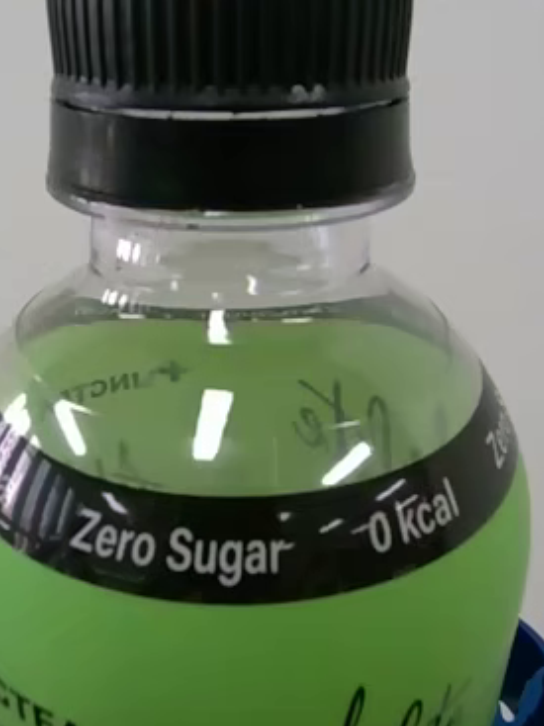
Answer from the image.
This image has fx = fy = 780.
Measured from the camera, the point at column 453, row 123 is 23.2 cm away.
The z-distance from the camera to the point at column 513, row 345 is 24.7 cm.
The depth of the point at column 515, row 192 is 23.7 cm.
